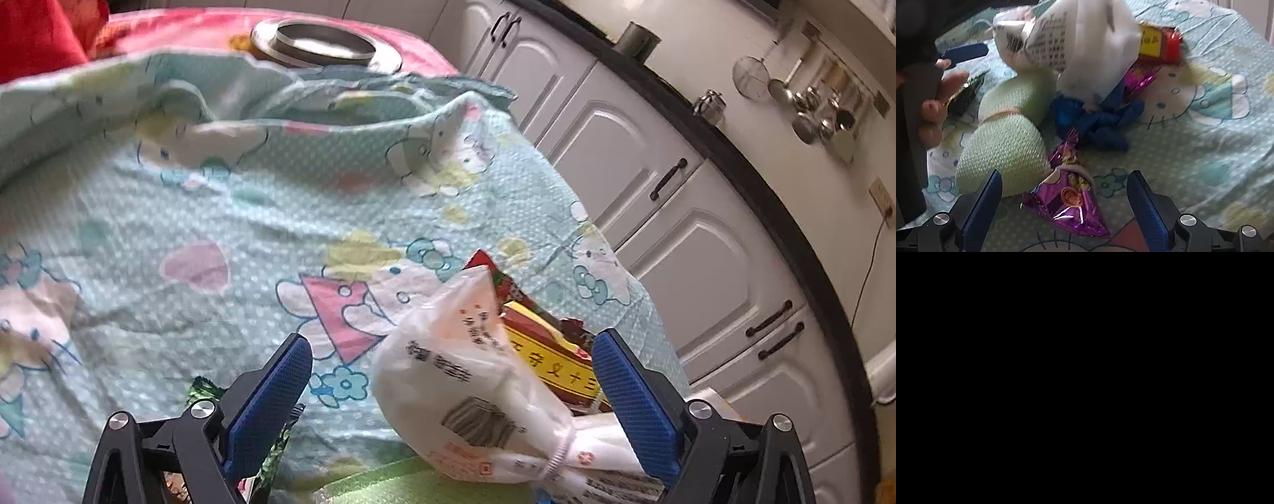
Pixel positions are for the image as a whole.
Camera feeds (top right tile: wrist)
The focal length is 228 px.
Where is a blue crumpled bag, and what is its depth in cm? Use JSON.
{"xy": [1100, 122], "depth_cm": 16.0}
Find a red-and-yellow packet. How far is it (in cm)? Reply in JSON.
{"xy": [1159, 42], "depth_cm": 17.7}
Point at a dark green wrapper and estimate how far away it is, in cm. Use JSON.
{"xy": [970, 92], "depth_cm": 25.2}
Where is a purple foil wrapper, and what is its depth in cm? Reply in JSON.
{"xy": [1070, 200], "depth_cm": 12.1}
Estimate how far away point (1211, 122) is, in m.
0.149
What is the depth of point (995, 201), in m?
0.110
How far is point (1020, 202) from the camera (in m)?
0.159
